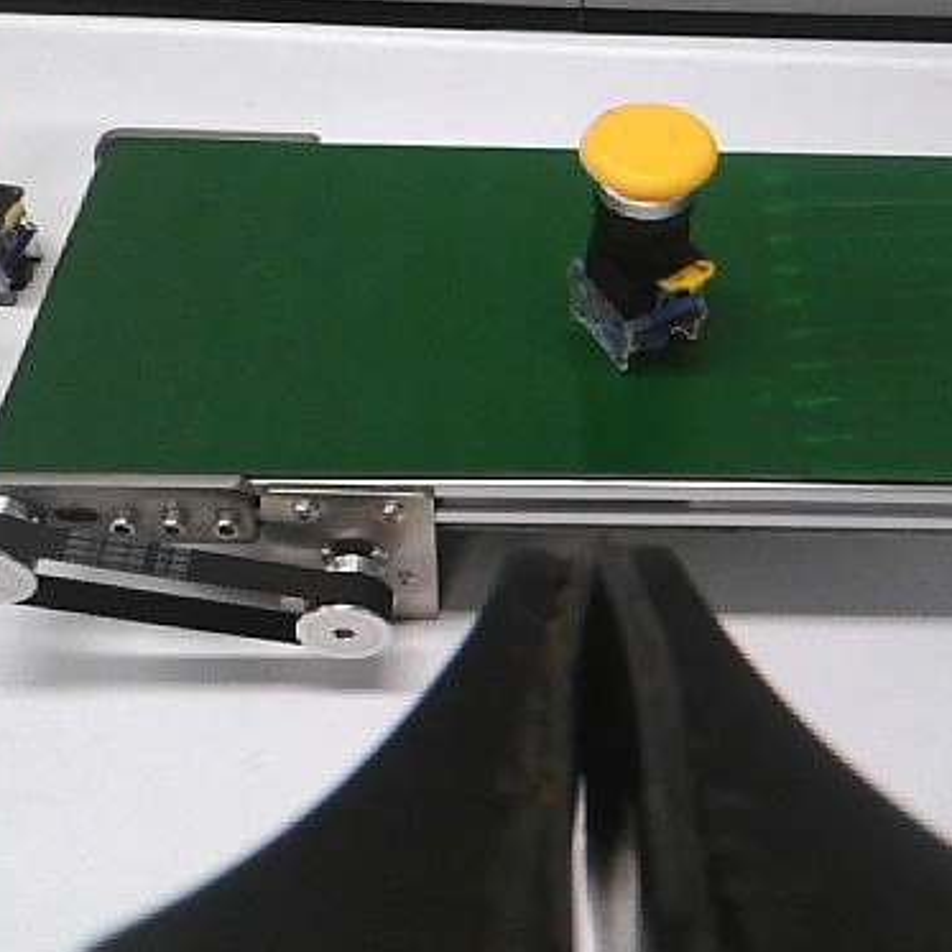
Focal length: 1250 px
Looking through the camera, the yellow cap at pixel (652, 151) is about 33 centimetres away.
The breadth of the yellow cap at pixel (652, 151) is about 4 centimetres.
